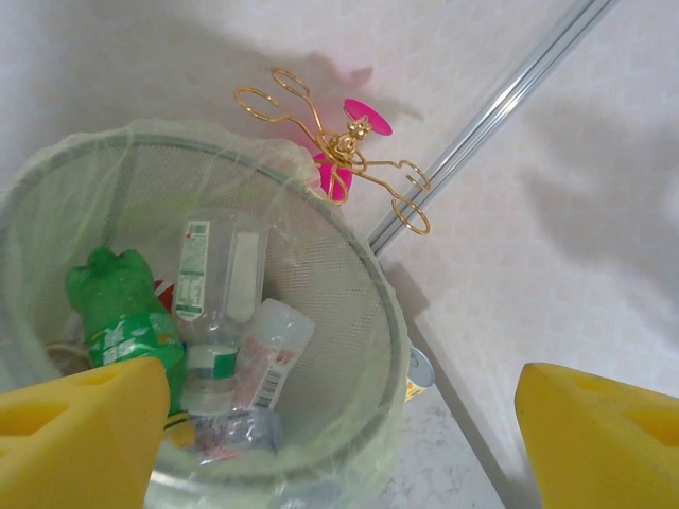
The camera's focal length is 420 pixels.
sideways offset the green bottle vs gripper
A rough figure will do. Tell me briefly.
Around 15 cm left.
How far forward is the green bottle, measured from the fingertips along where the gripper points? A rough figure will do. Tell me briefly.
It's 16 cm.
